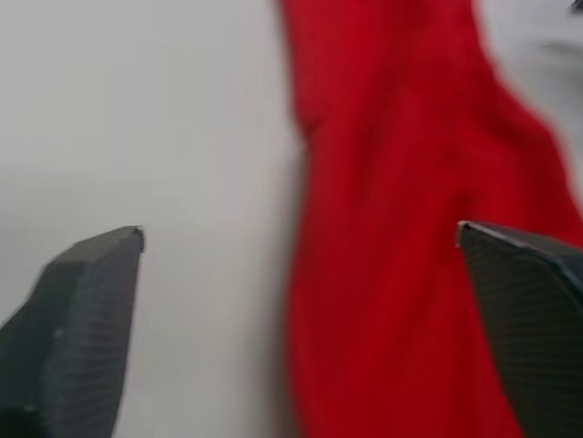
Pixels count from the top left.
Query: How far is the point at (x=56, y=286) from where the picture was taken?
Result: about 6.7 cm
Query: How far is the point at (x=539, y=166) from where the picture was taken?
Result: about 27.2 cm
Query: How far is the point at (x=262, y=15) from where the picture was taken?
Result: about 27.4 cm
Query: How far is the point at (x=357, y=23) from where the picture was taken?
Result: about 29.1 cm
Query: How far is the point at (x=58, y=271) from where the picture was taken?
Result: about 7.0 cm
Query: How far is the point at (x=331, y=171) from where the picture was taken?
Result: about 21.2 cm
